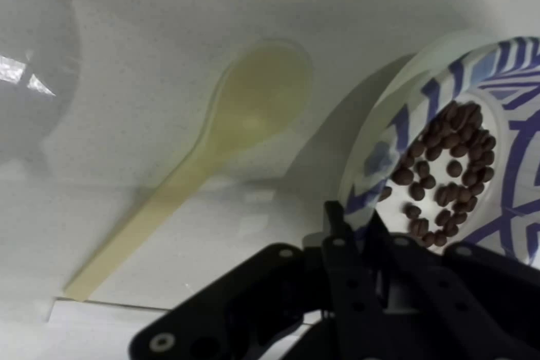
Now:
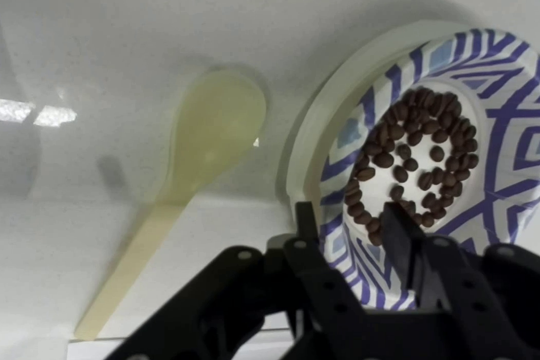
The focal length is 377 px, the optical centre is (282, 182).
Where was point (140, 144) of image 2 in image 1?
[181, 97]
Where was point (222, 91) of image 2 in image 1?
[277, 59]
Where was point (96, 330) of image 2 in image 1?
[88, 291]
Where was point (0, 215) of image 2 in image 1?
[16, 144]
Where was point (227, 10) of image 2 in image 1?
out of view
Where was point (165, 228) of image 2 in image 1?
[185, 192]
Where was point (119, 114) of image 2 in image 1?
[168, 61]
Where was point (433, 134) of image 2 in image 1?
[452, 148]
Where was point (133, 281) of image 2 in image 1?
[139, 243]
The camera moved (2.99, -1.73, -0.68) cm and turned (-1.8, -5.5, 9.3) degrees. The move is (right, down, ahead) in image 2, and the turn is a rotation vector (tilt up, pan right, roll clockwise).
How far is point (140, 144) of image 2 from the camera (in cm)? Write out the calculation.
In image 1: (181, 97)
Lens distortion: small
Corrected for the turn = (181, 97) rotated by (1.8, 5.5, -9.3) degrees = (205, 101)
Parallax in x = 205 − 140 = 65 px
Pixels from centre = 205 − 282 = -77 px
Depth = (focal length × move right − pixels from centre × move ahead) ÷ parallax = (377 × 2.99 − (-77) × (-0.68)) ÷ 65 = (1127.23 − 52.36) ÷ 65 = 1074.87 ÷ 65 = 16.5 cm
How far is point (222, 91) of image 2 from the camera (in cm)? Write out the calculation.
In image 1: (277, 59)
Lens distortion: small
Corrected for the turn = (277, 59) rotated by (1.8, 5.5, -9.3) degrees = (292, 45)
Parallax in x = 292 − 222 = 70 px
Pixels from centre = 292 − 282 = 10 px
Depth = (focal length × move right − pixels from centre × move ahead) ÷ parallax = (377 × 2.99 − 10 × (-0.68)) ÷ 70 = (1127.23 − (-6.8)) ÷ 70 = 1134.03 ÷ 70 = 16.2 cm
